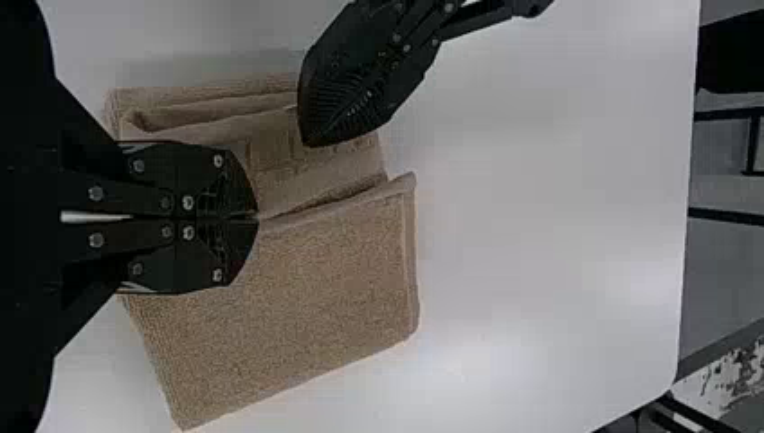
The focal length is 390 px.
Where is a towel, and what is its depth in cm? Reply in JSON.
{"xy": [316, 307], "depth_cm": 28.6}
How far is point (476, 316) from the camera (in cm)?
38.5
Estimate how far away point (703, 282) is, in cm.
208.4
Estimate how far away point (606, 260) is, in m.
0.454
